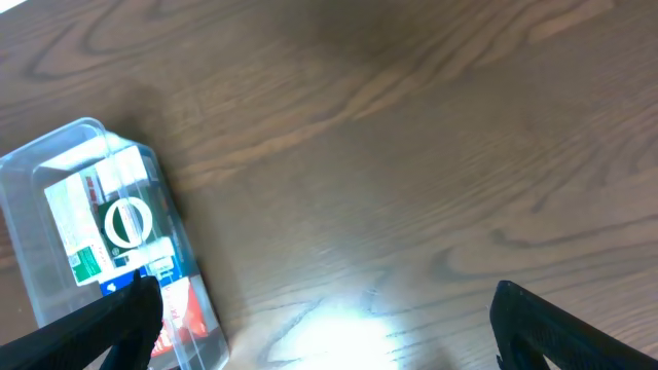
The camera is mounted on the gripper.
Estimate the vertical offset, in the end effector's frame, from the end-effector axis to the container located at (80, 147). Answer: 1.9 inches down
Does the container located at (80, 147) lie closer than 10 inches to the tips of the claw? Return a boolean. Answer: false
